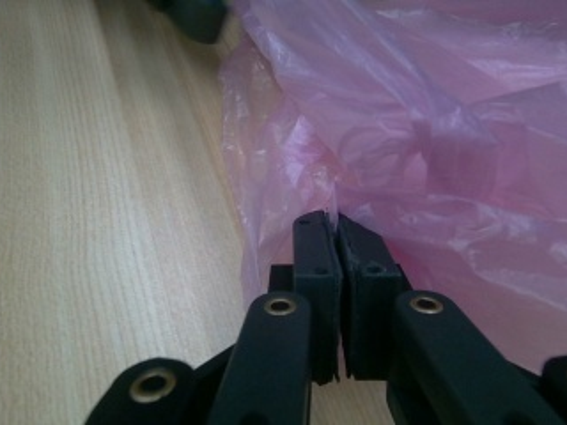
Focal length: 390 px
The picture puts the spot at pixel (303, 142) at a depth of 12.9 cm.
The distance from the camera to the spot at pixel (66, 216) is 14.1 cm.
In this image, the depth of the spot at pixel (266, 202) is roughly 11.9 cm.
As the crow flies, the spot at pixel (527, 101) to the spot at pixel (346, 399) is 13.9 cm.
